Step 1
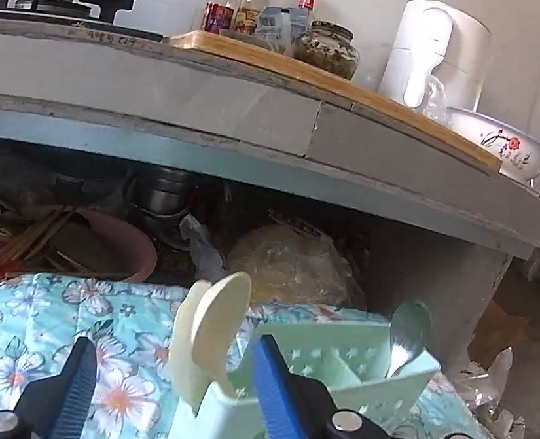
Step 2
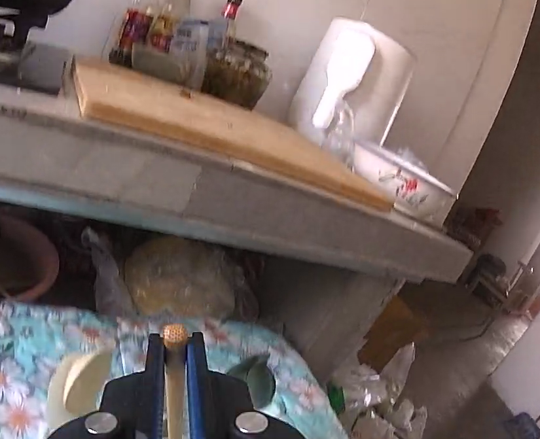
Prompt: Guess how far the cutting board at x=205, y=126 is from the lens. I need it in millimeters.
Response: 418 mm

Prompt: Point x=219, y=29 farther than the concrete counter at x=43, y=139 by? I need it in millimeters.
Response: 445 mm

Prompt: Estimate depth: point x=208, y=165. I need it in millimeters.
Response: 395 mm

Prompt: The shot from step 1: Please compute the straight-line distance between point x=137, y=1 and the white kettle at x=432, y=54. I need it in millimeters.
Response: 619 mm

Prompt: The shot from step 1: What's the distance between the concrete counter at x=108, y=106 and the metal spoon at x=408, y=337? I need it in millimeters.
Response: 303 mm

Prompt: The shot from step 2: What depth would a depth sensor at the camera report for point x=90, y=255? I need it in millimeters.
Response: 708 mm

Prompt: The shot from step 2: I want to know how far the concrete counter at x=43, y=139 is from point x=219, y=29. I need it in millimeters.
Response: 555 mm

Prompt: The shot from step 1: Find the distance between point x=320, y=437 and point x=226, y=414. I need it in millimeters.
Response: 122 mm

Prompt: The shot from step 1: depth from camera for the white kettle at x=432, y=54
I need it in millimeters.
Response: 714 mm

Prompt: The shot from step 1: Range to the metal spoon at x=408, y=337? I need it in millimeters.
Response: 292 mm

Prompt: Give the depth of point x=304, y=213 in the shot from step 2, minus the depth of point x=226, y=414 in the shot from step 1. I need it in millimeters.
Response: 300 mm

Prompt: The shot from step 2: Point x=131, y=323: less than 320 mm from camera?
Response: no

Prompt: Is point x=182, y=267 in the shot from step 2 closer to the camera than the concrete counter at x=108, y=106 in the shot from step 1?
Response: no

